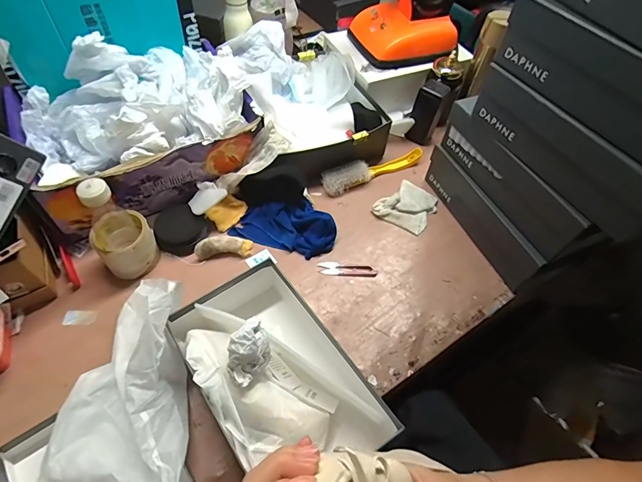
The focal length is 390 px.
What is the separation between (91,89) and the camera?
2.141 ft

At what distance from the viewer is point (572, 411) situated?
2.912 feet

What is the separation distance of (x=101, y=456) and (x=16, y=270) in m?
0.303

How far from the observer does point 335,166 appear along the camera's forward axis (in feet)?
2.624

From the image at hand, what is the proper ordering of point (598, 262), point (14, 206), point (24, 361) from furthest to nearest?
point (598, 262)
point (24, 361)
point (14, 206)

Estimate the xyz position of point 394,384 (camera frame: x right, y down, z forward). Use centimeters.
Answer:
(10.9, 21.3, 58.0)

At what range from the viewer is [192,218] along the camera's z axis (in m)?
0.685

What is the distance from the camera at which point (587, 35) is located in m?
0.456

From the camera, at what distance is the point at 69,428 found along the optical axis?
0.479 metres

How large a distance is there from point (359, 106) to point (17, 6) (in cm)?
64.1

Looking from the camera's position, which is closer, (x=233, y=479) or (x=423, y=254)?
(x=233, y=479)

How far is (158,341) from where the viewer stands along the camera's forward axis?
0.479 m

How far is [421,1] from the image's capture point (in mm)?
813

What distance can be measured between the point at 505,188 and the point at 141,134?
1.985 ft

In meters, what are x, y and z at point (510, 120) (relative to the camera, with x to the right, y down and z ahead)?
(0.281, -0.179, 0.575)

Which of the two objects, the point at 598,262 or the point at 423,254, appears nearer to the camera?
the point at 423,254

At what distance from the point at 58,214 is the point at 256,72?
415 millimetres

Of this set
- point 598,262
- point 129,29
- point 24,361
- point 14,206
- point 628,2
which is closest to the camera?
point 628,2

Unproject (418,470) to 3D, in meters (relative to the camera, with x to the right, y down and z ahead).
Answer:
(0.065, 0.154, 0.263)

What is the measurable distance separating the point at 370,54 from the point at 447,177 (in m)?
0.347

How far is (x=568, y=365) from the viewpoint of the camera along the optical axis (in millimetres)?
1023

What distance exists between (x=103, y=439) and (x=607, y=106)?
73.3cm

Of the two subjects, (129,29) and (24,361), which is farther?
(129,29)
